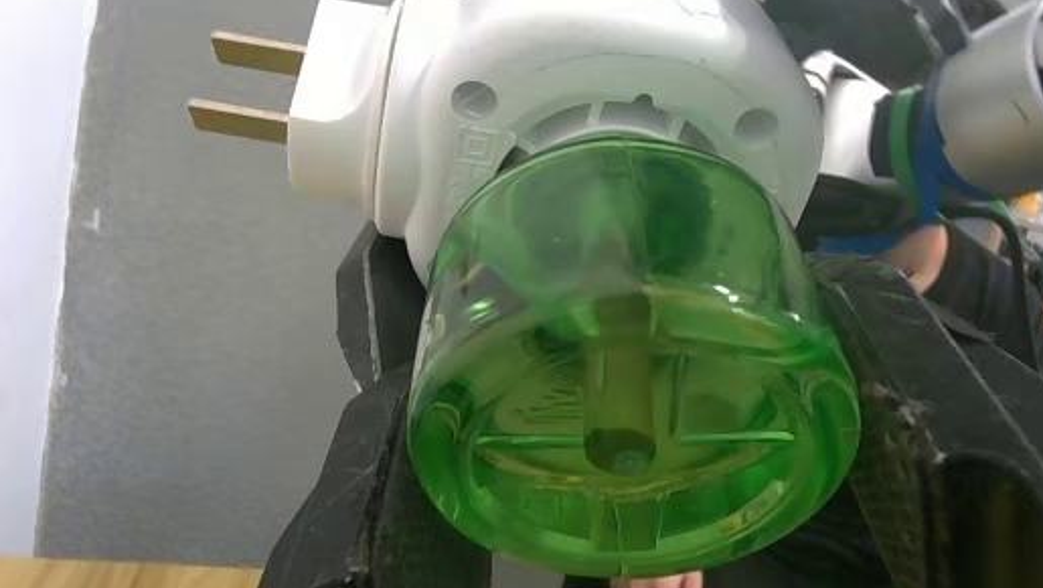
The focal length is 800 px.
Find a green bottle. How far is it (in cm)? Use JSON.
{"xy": [632, 402], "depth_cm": 7.4}
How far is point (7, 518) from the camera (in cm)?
53.8
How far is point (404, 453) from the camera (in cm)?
8.1
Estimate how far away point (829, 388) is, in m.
0.072
